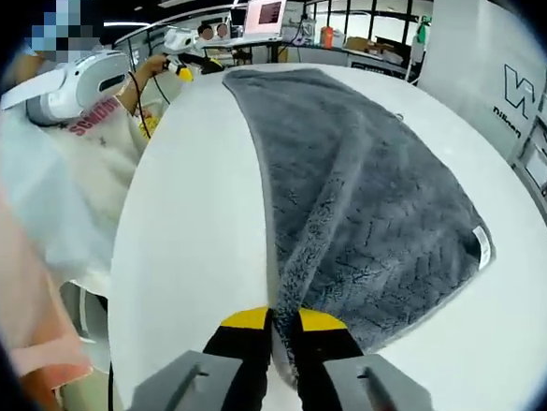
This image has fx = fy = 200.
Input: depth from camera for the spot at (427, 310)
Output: 4.3 in
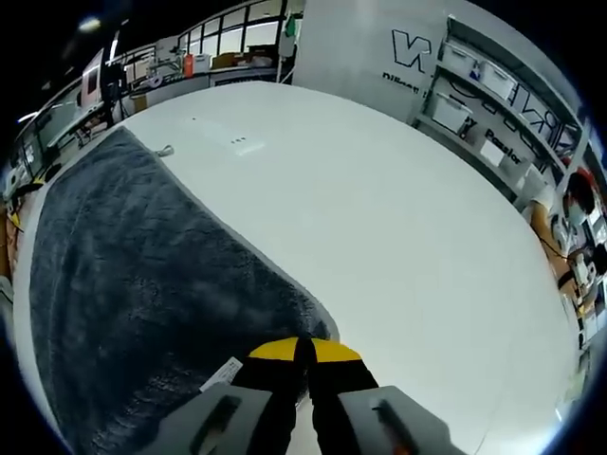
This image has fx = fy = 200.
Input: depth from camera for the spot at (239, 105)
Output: 16.7 in
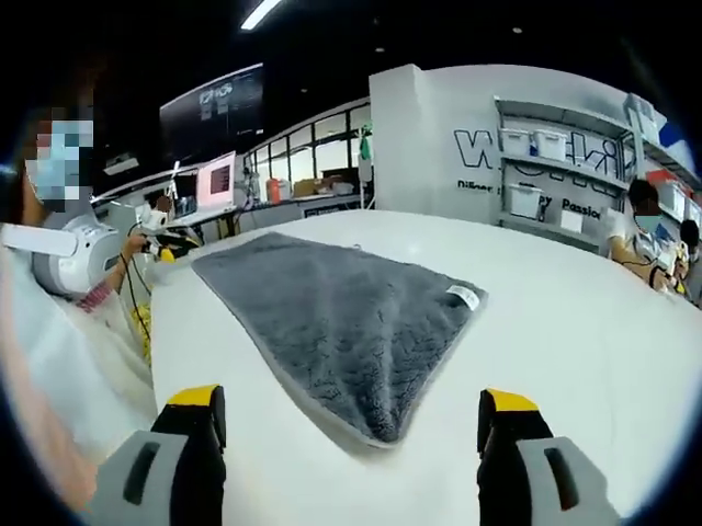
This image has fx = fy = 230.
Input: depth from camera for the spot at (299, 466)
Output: 4.9 in
